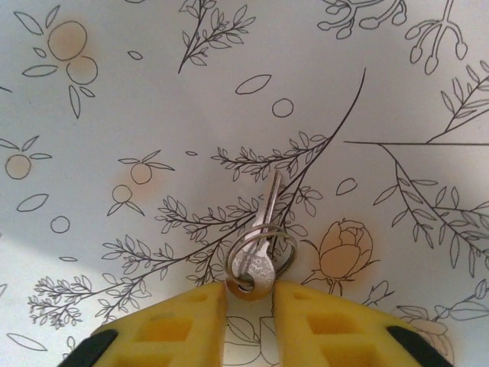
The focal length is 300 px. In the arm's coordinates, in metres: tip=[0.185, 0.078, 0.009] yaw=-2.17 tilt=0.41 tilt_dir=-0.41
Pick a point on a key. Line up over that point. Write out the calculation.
Key: at (258, 252)
Spot straight below the gripper: (250, 297)
Offset right in the image ≈ 0.002 m
Offset up in the image ≈ 0.015 m
Image right, in the arm's axes = (cos(yaw), sin(yaw)) = (cos(-2.17), sin(-2.17)) = (-0.564, -0.826)
Image up, in the arm's axes = (-sin(yaw), cos(yaw)) = (0.826, -0.564)
Move = offset right · image right + offset up · image up = 0.002 · (-0.564, -0.826) + 0.015 · (0.826, -0.564) = (0.011, -0.010) m
Goal = tip + move = (0.185, 0.078) + (0.011, -0.010) = (0.196, 0.068) m
Distance to move = √(0.011² + (-0.010)²) = 0.015 m
Lined up before the move (within 0.02 m)? 0.015 < 0.02, so yes
